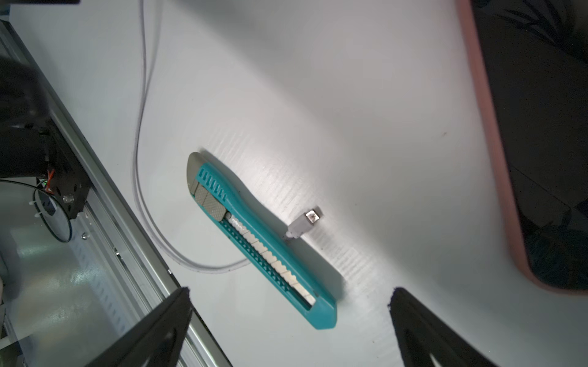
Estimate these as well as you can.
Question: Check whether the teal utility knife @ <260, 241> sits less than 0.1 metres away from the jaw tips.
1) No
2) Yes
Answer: 2

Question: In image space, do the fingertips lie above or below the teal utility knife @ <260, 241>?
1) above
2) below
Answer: 2

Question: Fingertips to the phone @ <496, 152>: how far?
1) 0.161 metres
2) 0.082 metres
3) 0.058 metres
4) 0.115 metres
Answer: 4

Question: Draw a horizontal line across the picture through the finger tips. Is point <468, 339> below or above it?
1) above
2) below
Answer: 2

